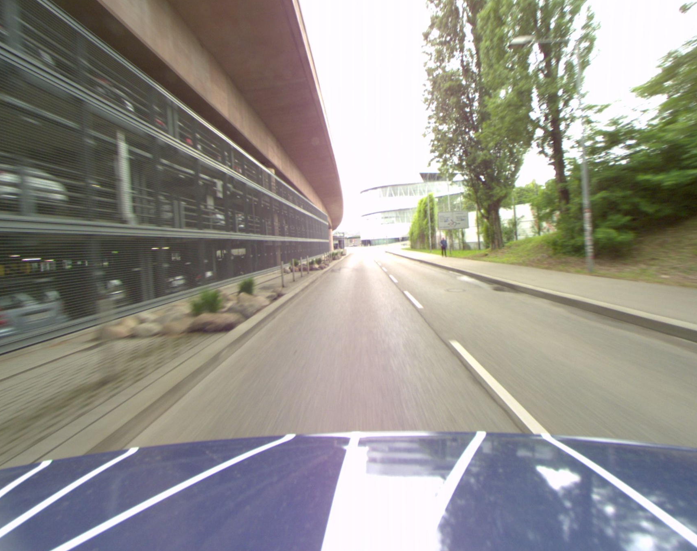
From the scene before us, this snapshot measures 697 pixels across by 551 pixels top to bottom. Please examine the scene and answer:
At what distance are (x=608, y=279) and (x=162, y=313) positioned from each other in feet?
43.6

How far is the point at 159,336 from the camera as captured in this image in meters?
6.79

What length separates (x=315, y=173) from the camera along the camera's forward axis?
42.7 metres

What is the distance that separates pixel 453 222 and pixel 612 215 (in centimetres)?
2031

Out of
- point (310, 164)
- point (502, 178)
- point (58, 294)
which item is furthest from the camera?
point (310, 164)

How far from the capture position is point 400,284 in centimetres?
1508

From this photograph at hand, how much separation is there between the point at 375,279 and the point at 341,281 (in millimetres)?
1643

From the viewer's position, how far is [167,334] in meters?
6.38

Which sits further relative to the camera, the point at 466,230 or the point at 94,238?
the point at 466,230

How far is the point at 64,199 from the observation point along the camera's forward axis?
6.67 metres

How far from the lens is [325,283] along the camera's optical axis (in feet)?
54.0

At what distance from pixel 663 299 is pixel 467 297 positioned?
179 inches

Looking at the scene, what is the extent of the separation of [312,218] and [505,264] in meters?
21.9

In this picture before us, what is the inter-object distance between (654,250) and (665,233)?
1.28m

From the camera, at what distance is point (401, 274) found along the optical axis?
19.6 meters

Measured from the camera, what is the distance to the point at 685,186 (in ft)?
39.9

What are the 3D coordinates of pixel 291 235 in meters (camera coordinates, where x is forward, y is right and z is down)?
(26.62, -4.11, -2.90)

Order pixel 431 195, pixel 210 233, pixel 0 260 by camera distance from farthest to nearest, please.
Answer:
1. pixel 431 195
2. pixel 210 233
3. pixel 0 260

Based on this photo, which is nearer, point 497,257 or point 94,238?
point 94,238

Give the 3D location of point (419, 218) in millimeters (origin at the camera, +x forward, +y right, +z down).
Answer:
(58701, 11502, -9228)

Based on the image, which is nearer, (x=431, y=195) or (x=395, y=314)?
(x=395, y=314)

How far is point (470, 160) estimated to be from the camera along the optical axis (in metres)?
24.8

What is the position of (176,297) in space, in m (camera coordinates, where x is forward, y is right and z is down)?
(10.50, -4.77, 0.60)
